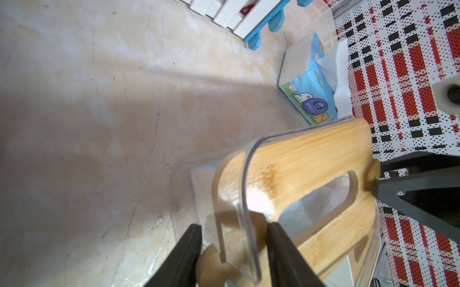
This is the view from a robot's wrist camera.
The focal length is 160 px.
Determine whether the bamboo lid located at [310, 153] is within 20 centimeters of the end-effector fingertips. (Y/N) Answer: Y
